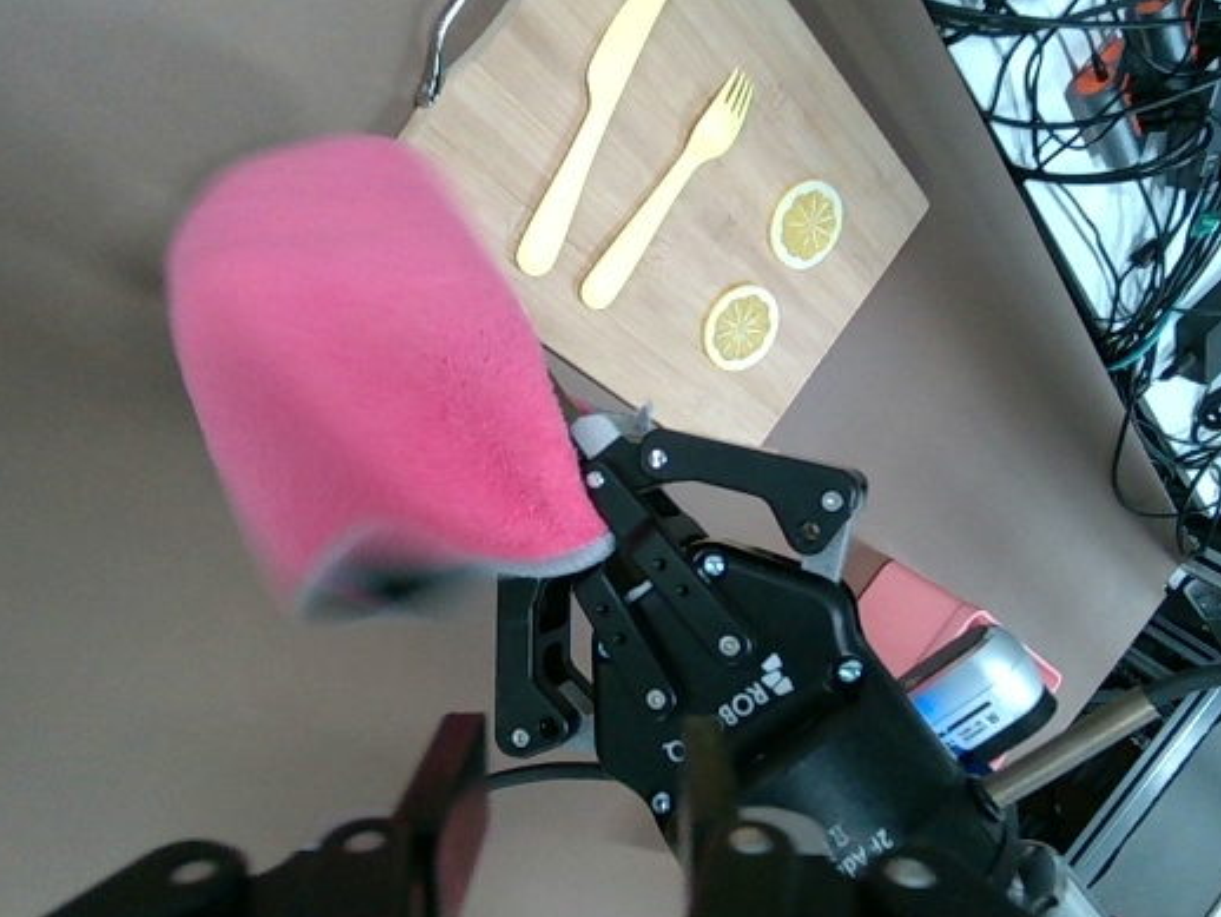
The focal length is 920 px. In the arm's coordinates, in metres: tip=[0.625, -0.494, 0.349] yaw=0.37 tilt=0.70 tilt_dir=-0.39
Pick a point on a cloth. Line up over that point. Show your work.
Cloth: pixel (366, 378)
Going straight down, the gripper lands at: (413, 519)
Gap right in the image: about 0.002 m
Gap up in the image: about 0.026 m
Image right, in the arm's axes = (cos(yaw), sin(yaw)) = (cos(0.37), sin(0.37)) = (0.932, 0.362)
Image up, in the arm's axes = (-sin(yaw), cos(yaw)) = (-0.362, 0.932)
Move = gap right * image right + gap up * image up = 0.002 * (0.932, 0.362) + 0.026 * (-0.362, 0.932) = (-0.008, 0.025) m
Target = tip + move = (0.625, -0.494) + (-0.008, 0.025) = (0.617, -0.469) m
Distance to move = sqrt((-0.008)^2 + 0.025^2) = 0.026 m
Lined up before moving (within 0.02 m)? 0.026 >= 0.02, so no
